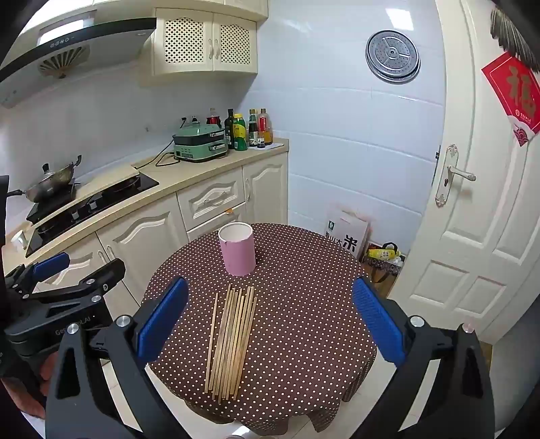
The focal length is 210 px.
<question>In OpenGL-style texture coordinates with v = 0 at the bottom of the image, which has the smaller v, the pink cup at (x=235, y=264) or the wooden chopstick at (x=209, y=360)?</question>
<answer>the wooden chopstick</answer>
<question>If you scatter-plot the objects' pixel coordinates on matplotlib's default y-up axes without inverting them, which of the pink cup at (x=235, y=264) or the green appliance at (x=197, y=142) is plotted higher?</question>
<answer>the pink cup</answer>
<question>Which of the green appliance at (x=197, y=142) or the wooden chopstick at (x=209, y=360) has the larger y coordinate if y increases downward in the image?</question>
<answer>the wooden chopstick</answer>
<question>Does `assert z(the pink cup at (x=235, y=264)) >= z(the green appliance at (x=197, y=142))` pass, with z the distance along the camera's optical axis?</question>
<answer>no</answer>
<question>Would `dist(the pink cup at (x=235, y=264)) > dist(the green appliance at (x=197, y=142))` evaluate to true, with dist measured from the camera?</question>
<answer>no</answer>
